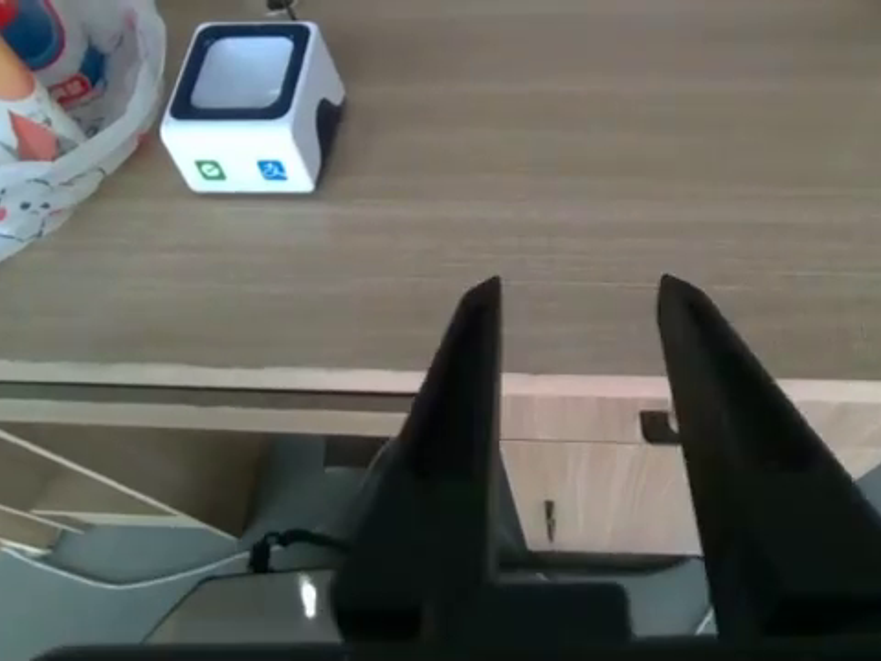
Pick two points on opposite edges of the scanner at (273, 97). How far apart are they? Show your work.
True size ≈ 12.2 cm
Edge pixels: (169, 97), (344, 97)
Size in the image = 344 - 169 = 175 px
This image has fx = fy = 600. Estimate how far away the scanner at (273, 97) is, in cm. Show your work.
Distance from the camera = focal length × true size / size in the image = 600 × 12.2 / 175 = 41.8 cm
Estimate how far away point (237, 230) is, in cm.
42.5
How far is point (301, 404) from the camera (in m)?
0.461
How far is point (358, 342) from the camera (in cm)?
37.3
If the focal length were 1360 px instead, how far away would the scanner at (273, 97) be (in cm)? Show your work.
Distance from the camera = focal length × true size / size in the image = 1360 × 12.2 / 175 = 94.8 cm
